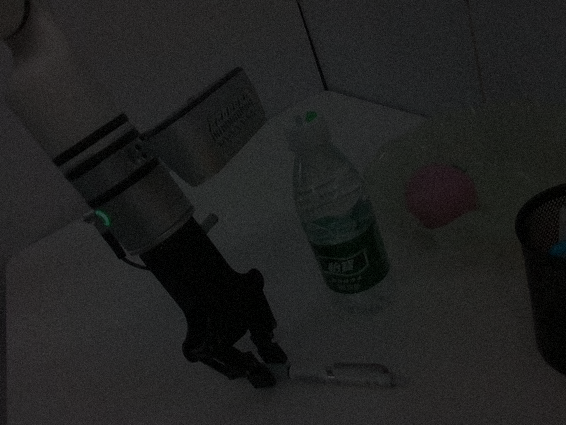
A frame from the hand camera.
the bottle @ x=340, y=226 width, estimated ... 0.058m.
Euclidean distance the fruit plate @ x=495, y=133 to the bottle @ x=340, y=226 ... 0.258m.
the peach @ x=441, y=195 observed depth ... 0.489m.
